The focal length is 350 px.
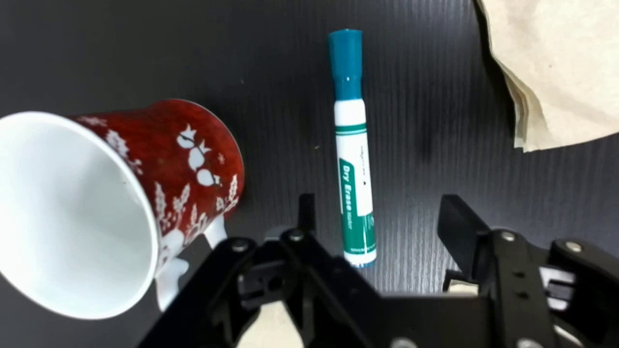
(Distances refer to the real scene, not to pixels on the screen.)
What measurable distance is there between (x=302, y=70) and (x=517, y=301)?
0.533 ft

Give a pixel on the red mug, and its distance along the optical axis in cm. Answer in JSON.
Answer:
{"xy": [193, 145], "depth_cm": 19.1}

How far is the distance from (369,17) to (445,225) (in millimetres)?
117

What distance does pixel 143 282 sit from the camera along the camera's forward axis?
0.152m

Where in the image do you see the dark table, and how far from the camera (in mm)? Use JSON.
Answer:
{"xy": [280, 63], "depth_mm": 209}

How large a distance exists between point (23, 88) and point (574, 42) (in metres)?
0.342

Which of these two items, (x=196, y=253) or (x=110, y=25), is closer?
(x=110, y=25)

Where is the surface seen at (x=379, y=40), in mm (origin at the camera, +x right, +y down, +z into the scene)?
(37, -74, 195)

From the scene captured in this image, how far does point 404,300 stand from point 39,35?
0.282 meters

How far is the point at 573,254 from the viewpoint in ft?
0.363

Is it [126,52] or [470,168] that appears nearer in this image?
[470,168]

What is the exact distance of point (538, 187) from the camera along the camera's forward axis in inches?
7.79

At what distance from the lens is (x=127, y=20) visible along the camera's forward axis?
0.222 m

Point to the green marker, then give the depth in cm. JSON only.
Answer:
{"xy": [355, 168], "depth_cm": 18.1}

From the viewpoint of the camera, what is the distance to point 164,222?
0.152m

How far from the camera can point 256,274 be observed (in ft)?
0.370

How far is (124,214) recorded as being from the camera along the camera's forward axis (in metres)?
0.198

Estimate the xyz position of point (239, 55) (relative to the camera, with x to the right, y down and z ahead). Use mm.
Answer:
(-44, -72, 213)

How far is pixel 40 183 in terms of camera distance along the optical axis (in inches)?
7.10

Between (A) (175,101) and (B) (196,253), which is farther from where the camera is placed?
(B) (196,253)
